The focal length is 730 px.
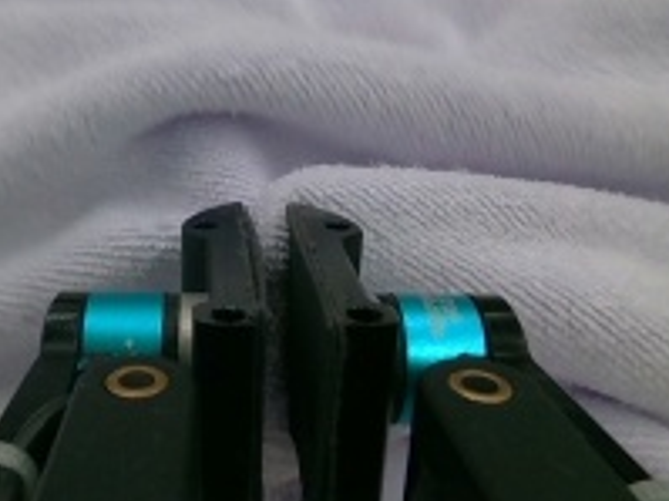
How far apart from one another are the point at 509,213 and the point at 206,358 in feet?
0.21

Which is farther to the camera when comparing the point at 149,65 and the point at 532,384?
the point at 149,65

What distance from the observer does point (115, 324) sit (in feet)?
0.27

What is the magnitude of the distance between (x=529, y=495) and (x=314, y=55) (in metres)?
0.09

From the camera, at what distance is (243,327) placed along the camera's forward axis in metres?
0.08

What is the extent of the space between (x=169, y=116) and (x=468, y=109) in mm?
55

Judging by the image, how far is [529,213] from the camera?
12.5cm

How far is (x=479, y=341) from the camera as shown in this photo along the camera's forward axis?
88 mm

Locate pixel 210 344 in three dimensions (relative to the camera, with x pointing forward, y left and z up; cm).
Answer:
(8.0, 1.4, -1.0)

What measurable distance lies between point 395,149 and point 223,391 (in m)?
0.07

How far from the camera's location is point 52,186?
122 millimetres

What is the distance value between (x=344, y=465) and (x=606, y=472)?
1.13 inches

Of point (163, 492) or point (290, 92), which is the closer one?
point (163, 492)

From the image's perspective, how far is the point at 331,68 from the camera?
134 mm

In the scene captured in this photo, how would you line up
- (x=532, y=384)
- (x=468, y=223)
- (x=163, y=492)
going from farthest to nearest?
(x=468, y=223) → (x=532, y=384) → (x=163, y=492)

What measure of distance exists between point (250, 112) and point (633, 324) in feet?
0.23

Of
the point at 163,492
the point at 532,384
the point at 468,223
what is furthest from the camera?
the point at 468,223

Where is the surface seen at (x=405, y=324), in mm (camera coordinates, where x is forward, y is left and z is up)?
(88, -8, -9)

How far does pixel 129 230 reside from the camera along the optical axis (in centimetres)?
11.4

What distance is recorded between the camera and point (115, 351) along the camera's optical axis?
83 mm

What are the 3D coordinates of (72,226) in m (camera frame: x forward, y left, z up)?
(0.124, 0.046, 0.004)

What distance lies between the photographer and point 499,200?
0.12m

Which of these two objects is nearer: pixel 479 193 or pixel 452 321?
pixel 452 321
